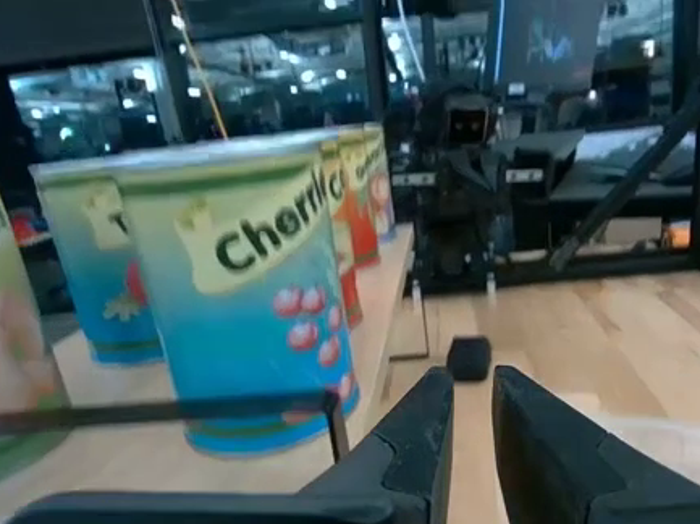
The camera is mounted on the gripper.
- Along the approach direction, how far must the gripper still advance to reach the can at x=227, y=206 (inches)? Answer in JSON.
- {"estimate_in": 2.1}
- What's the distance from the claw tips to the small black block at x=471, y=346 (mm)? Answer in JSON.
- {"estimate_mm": 428}
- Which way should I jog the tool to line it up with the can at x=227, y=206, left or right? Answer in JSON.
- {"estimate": "left"}
